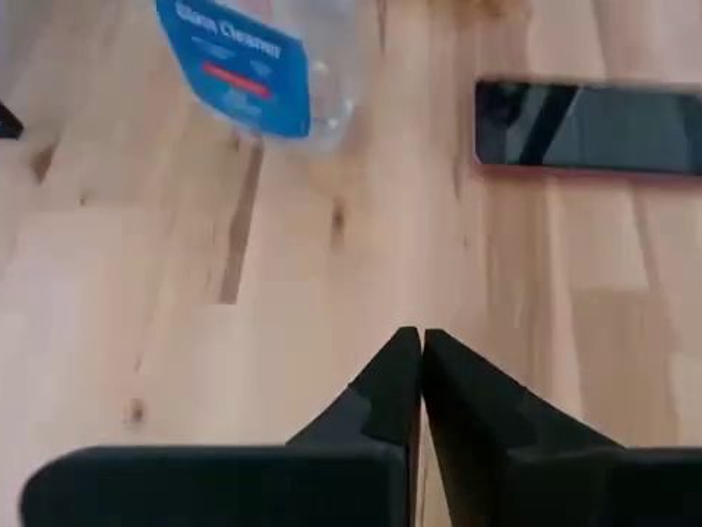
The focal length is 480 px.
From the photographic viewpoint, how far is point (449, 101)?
311 mm

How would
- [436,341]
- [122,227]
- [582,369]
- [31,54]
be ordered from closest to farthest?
1. [436,341]
2. [582,369]
3. [122,227]
4. [31,54]

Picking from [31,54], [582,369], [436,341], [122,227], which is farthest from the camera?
[31,54]

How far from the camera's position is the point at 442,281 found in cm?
25.7

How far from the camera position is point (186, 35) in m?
0.251

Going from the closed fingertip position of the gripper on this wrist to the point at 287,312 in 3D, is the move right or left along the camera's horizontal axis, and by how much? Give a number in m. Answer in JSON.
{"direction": "left", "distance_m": 0.051}

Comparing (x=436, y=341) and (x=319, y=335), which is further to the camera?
(x=319, y=335)

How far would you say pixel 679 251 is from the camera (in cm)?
25.7

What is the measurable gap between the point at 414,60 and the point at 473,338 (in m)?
0.201

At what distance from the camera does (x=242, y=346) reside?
0.809ft

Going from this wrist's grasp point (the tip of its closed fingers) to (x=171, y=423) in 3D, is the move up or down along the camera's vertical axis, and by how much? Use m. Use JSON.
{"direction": "down", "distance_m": 0.057}

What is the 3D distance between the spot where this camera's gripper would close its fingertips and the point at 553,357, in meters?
0.156

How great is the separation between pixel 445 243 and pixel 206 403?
15.0cm

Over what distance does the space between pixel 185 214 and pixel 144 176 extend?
4.0cm

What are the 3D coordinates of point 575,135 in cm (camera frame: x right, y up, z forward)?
(14.3, 8.2, 29.3)

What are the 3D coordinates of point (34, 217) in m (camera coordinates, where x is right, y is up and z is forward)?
(-0.184, 0.027, 0.287)

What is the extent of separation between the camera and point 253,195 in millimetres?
286

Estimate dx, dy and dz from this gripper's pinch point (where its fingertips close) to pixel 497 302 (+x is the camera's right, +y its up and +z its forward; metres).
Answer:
(0.062, -0.001, 0.142)

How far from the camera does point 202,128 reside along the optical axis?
31.0cm

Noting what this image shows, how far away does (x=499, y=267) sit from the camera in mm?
258

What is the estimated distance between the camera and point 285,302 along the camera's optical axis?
256mm

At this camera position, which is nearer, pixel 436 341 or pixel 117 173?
pixel 436 341

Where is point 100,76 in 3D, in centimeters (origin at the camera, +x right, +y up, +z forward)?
(-17.1, 12.7, 33.5)

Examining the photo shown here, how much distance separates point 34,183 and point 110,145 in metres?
0.049

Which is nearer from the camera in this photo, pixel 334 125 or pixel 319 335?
pixel 319 335

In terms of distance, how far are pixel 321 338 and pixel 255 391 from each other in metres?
0.041

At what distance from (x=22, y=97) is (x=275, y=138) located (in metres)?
0.176
